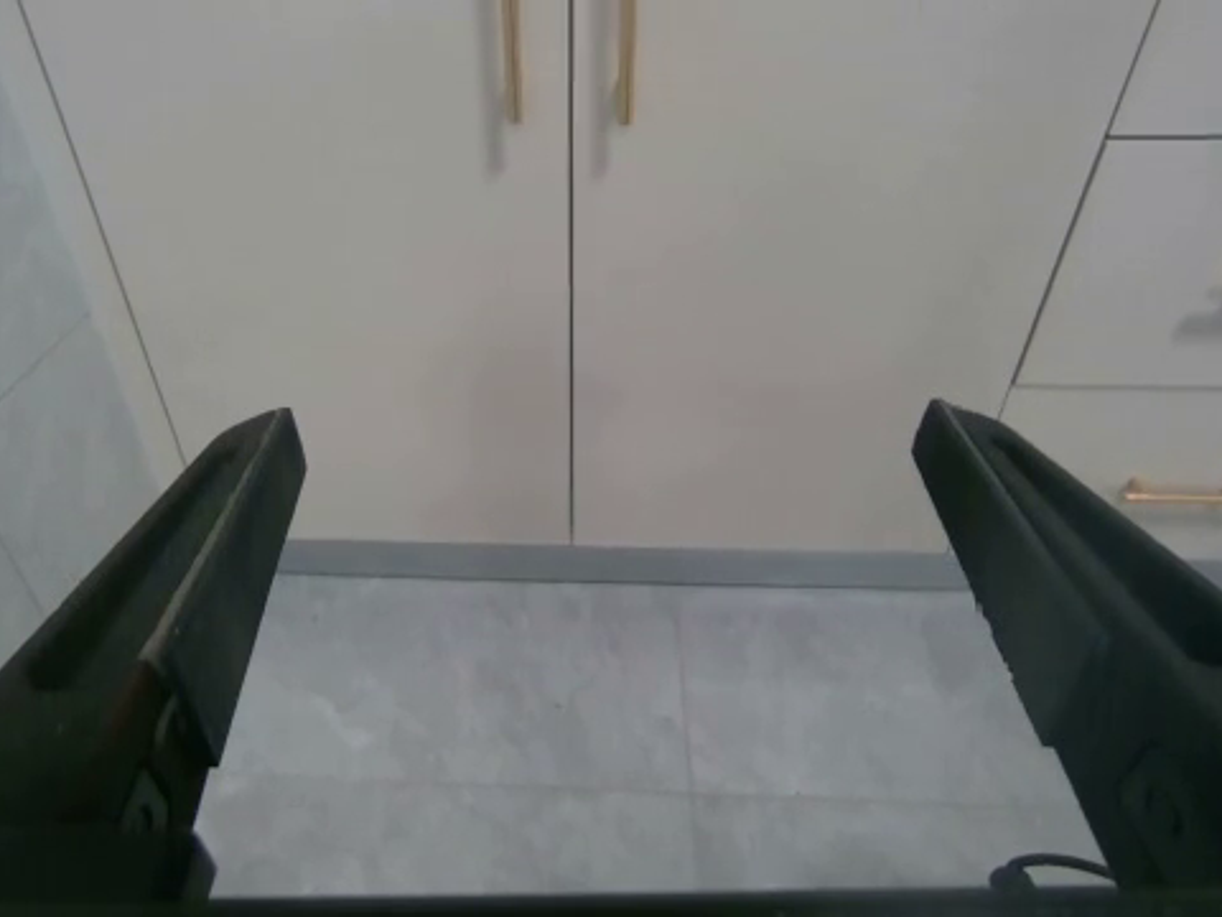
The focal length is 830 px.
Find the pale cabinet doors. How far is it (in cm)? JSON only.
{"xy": [810, 255], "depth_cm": 71.4}
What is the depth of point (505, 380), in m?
0.816
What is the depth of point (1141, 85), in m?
0.614
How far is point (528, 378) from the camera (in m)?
0.813
